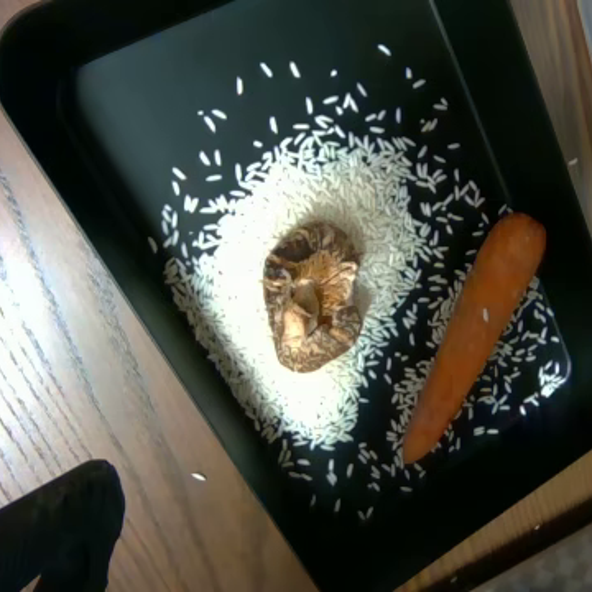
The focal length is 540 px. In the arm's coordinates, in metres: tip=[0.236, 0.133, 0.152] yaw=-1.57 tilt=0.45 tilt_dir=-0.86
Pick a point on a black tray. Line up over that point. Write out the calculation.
Black tray: at (457, 38)
Where the gripper would land: (252, 314)
Error right in the image ≈ 0.095 m
Error up in the image ≈ 0.126 m
Image right, in the arm's axes = (cos(yaw), sin(yaw)) = (cos(-1.57), sin(-1.57)) = (0.001, -1.000)
Image up, in the arm's axes = (-sin(yaw), cos(yaw)) = (1.000, 0.001)
Move = error right × image right + error up × image up = 0.095 × (0.001, -1.000) + 0.126 × (1.000, 0.001) = (0.126, -0.095) m
New position = tip + move = (0.236, 0.133) + (0.126, -0.095) = (0.362, 0.038) m
Distance to move = √(0.126² + (-0.095)²) = 0.158 m
Lined up before moving (within 0.02 m)? 0.158 ≥ 0.02, so no
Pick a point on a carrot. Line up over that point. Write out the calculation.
Carrot: at (500, 273)
Where the gripper would land: (252, 314)
Error right in the image ≈ 0.112 m
Error up in the image ≈ 0.019 m
Image right, in the arm's axes = (cos(yaw), sin(yaw)) = (cos(-1.57), sin(-1.57)) = (0.001, -1.000)
Image up, in the arm's axes = (-sin(yaw), cos(yaw)) = (1.000, 0.001)
Move = error right × image right + error up × image up = 0.112 × (0.001, -1.000) + 0.019 × (1.000, 0.001) = (0.019, -0.112) m
New position = tip + move = (0.236, 0.133) + (0.019, -0.112) = (0.255, 0.021) m
Distance to move = √(0.019² + (-0.112)²) = 0.114 m
Lined up before moving (within 0.02 m)? 0.114 ≥ 0.02, so no
